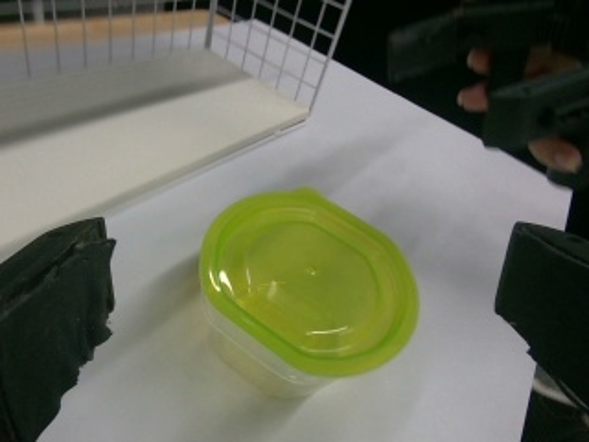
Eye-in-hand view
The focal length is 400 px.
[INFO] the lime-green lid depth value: 19.3 centimetres
